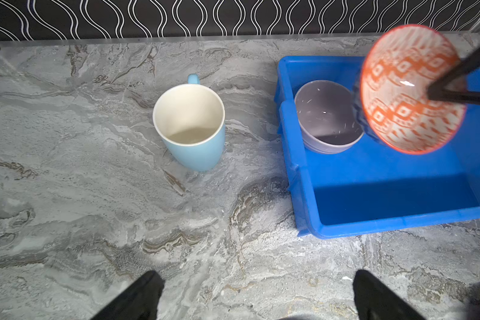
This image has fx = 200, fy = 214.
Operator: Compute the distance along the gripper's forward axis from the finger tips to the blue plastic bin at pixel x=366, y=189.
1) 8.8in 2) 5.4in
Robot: 1) 8.8in
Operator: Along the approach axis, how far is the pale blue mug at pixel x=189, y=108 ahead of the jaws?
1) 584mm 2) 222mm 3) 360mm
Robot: 2) 222mm
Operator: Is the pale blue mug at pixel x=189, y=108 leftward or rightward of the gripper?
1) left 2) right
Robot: 1) left
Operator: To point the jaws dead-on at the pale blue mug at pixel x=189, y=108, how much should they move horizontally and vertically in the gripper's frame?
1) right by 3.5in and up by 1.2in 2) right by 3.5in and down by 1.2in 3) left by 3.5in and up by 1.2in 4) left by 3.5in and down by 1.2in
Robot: 3) left by 3.5in and up by 1.2in
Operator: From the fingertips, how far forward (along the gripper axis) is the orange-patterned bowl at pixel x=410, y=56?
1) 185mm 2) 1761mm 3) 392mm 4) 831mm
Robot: 1) 185mm
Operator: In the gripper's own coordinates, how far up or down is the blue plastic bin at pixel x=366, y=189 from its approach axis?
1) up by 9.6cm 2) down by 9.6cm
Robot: 2) down by 9.6cm
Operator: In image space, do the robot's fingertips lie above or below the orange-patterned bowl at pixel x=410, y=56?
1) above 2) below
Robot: 2) below
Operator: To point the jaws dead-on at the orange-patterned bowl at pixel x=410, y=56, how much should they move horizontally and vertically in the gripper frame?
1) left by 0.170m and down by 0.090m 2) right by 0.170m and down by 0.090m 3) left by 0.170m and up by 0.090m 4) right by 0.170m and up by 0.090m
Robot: 4) right by 0.170m and up by 0.090m
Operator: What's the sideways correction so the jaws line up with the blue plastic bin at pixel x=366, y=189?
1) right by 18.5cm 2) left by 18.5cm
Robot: 1) right by 18.5cm
